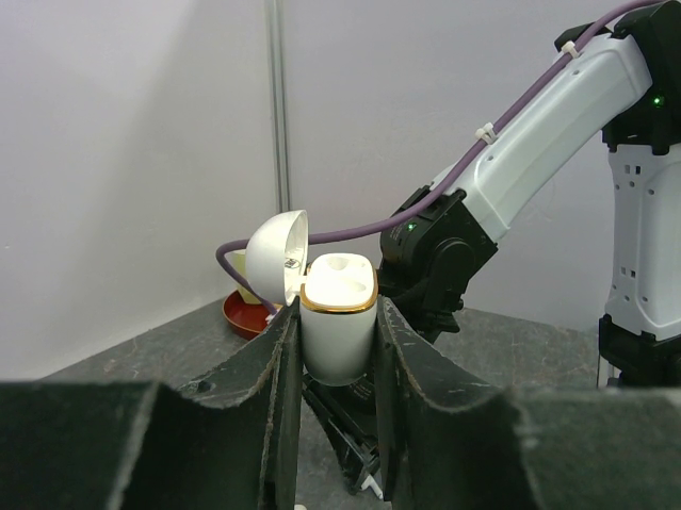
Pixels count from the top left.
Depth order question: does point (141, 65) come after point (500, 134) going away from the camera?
Yes.
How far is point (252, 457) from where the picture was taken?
Point (252, 457) sits about 6.0 cm away.
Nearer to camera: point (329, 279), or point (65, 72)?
Point (329, 279) is in front.
